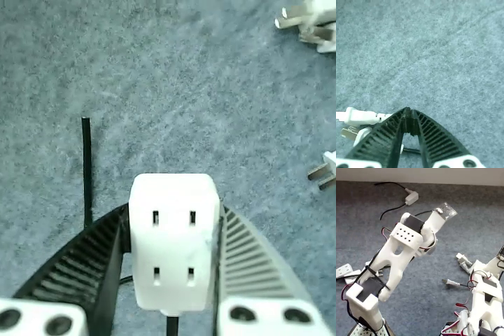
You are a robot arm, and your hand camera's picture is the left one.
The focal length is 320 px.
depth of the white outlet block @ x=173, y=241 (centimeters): 12
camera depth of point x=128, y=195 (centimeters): 22
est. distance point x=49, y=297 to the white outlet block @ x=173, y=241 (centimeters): 5
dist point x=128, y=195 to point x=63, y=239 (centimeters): 6
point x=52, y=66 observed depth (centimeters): 21
